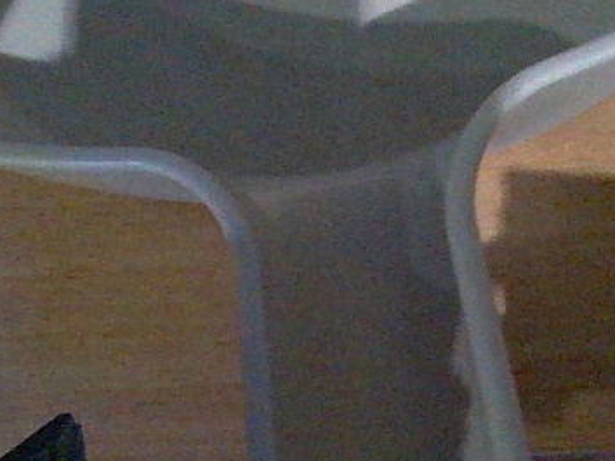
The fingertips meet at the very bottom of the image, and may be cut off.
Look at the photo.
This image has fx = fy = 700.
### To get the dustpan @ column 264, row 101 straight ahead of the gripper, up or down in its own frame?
Up.

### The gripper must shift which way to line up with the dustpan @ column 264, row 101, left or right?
left

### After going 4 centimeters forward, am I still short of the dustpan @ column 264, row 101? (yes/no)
Yes.

